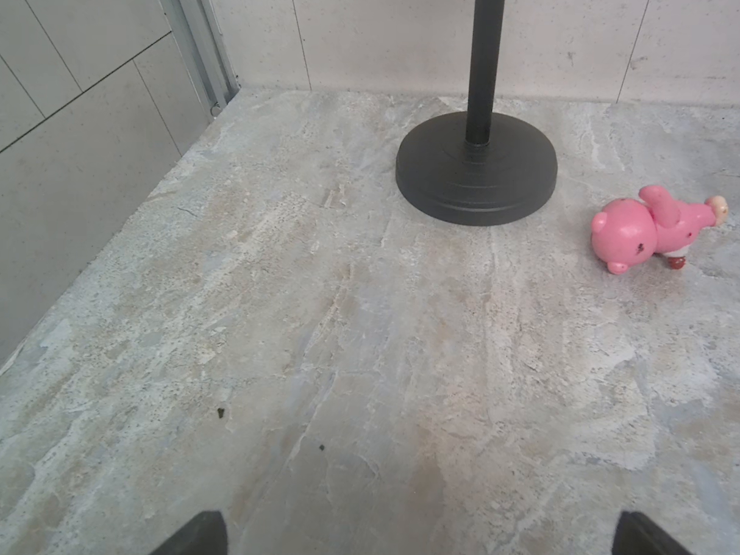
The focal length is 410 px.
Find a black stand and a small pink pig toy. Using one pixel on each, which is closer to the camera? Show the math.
Black stand: pixel (476, 160), depth ≈ 27.3 cm
Small pink pig toy: pixel (639, 229), depth ≈ 20.9 cm
Comparison: 20.9 < 27.3
Answer: small pink pig toy
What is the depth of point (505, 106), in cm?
34.4
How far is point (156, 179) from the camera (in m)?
0.345
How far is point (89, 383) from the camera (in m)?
0.196
